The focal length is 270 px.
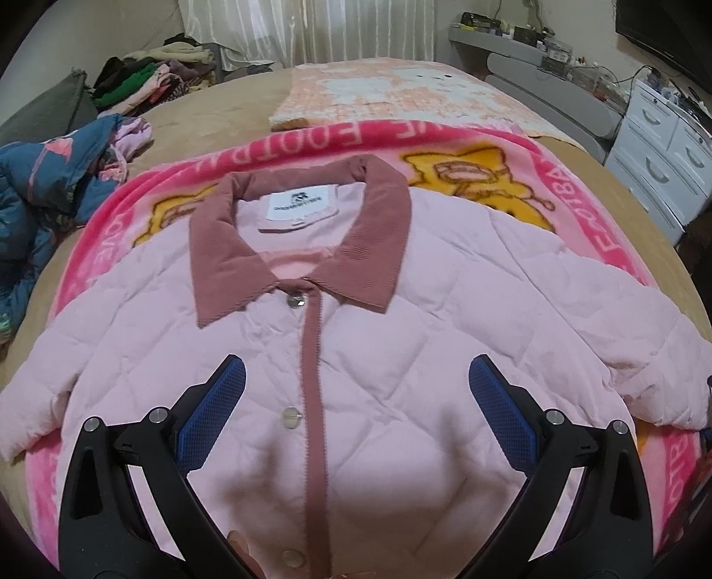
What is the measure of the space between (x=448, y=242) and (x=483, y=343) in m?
0.096

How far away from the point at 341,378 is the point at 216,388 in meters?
0.107

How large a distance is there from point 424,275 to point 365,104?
53.1cm

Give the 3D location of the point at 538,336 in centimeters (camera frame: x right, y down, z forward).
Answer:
(13.9, 4.0, 17.3)

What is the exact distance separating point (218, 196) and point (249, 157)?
13.6 cm

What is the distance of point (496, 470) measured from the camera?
12.6cm

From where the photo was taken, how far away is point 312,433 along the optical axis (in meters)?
0.156

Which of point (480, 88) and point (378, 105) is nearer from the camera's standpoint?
point (378, 105)

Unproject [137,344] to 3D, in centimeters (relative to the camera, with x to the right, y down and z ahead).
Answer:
(-20.1, 5.6, 18.9)

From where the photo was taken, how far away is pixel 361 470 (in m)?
0.139

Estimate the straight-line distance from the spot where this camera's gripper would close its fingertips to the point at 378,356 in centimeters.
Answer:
5.8

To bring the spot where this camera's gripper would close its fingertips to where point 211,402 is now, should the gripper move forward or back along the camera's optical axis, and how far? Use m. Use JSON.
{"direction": "back", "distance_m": 0.054}

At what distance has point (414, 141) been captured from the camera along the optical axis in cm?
37.0

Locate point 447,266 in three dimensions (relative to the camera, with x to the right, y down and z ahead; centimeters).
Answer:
(7.6, -1.4, 21.9)

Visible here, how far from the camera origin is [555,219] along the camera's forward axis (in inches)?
11.34

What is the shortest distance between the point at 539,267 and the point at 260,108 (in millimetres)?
762

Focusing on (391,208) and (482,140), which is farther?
(482,140)

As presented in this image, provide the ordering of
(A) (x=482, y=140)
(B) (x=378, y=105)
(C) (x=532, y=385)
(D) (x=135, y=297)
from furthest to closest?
(B) (x=378, y=105) → (A) (x=482, y=140) → (D) (x=135, y=297) → (C) (x=532, y=385)

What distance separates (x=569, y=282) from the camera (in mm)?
192

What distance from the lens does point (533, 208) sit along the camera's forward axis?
301mm

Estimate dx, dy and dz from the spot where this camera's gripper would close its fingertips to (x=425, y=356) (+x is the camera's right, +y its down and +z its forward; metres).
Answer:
(0.049, 0.016, 0.050)

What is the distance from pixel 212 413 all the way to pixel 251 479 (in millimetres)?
101

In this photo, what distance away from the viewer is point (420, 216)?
25.1 centimetres

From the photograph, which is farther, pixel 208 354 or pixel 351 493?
pixel 208 354

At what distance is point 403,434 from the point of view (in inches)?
5.99

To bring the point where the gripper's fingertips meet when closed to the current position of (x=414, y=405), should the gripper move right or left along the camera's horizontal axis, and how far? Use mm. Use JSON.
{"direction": "right", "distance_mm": 39}

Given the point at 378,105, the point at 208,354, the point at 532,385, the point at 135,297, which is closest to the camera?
the point at 532,385
